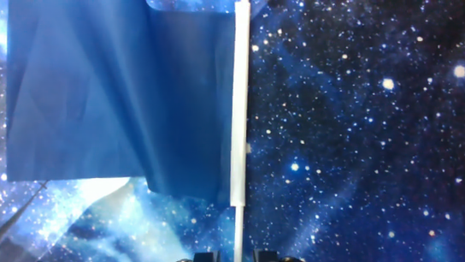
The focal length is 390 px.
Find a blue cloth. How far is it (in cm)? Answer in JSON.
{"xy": [120, 65], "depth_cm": 27.4}
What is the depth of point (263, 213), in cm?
27.2
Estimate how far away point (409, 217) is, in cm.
27.4
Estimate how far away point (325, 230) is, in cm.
27.2
